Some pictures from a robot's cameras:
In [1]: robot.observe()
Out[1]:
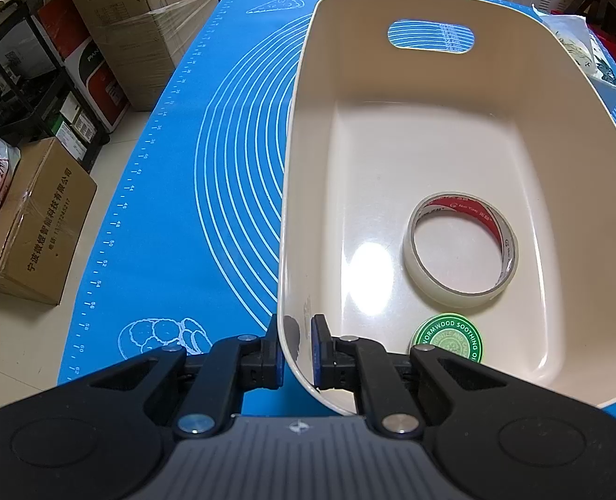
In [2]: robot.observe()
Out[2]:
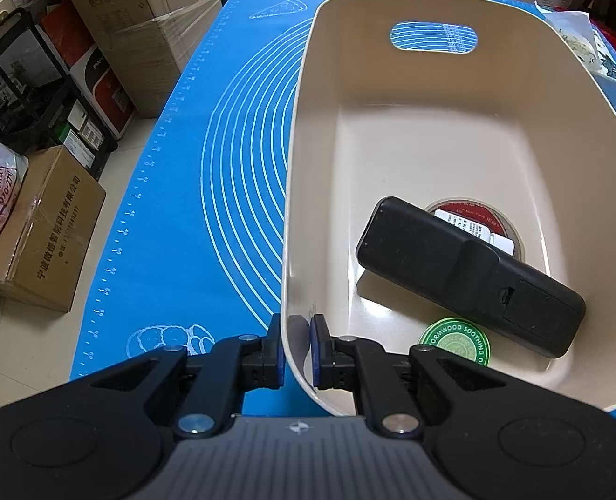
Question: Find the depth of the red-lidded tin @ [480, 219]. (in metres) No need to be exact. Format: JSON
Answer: {"estimate_m": 0.22}

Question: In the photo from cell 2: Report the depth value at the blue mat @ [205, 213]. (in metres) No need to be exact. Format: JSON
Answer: {"estimate_m": 0.28}

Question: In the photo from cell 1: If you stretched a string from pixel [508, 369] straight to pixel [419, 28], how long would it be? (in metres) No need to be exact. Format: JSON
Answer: {"estimate_m": 0.41}

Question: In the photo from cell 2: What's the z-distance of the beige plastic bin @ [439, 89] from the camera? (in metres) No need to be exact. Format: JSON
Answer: {"estimate_m": 0.29}

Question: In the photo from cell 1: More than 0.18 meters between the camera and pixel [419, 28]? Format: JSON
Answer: {"estimate": true}

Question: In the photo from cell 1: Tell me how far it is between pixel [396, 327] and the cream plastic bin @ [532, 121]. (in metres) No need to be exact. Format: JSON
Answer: {"estimate_m": 0.22}

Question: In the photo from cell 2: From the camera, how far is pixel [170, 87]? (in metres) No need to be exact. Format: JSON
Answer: {"estimate_m": 0.90}

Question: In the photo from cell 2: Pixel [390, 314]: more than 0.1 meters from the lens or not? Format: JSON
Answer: {"estimate": true}

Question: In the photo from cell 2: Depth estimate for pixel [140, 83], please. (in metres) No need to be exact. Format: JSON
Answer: {"estimate_m": 0.89}

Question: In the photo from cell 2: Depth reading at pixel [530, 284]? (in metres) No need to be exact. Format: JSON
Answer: {"estimate_m": 0.18}

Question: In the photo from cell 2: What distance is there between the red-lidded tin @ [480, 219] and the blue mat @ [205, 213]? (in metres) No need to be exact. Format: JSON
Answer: {"estimate_m": 0.22}

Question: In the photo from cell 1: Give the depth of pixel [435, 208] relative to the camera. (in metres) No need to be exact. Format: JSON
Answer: {"estimate_m": 0.25}

